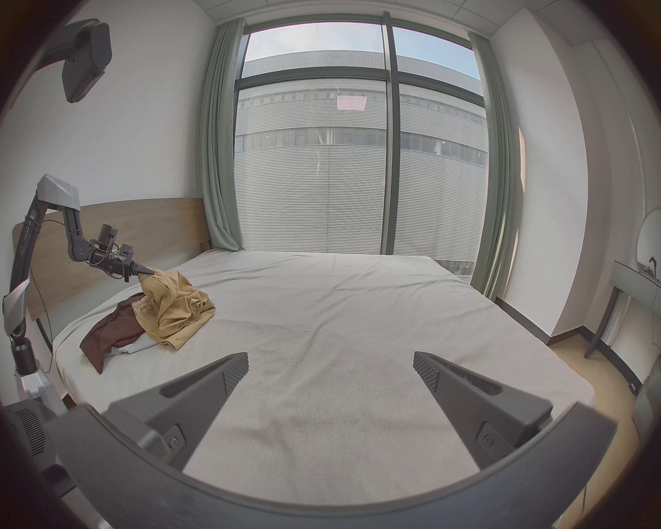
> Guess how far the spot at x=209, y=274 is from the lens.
Maybe 906 mm.
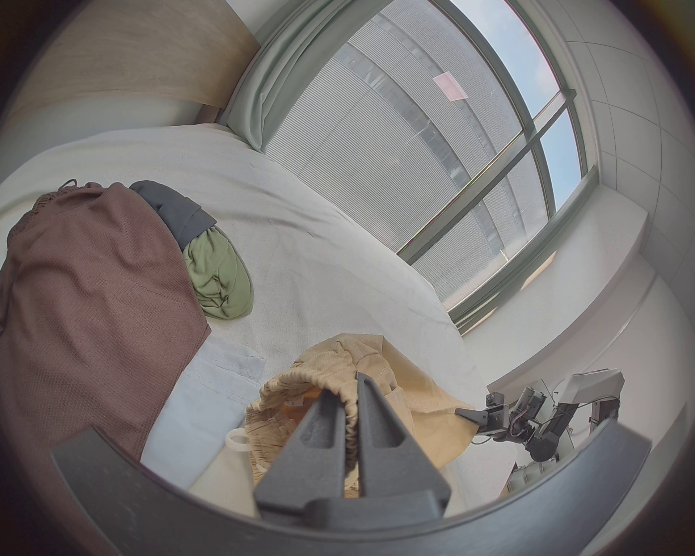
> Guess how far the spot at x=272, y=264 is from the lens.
Maybe 356 mm.
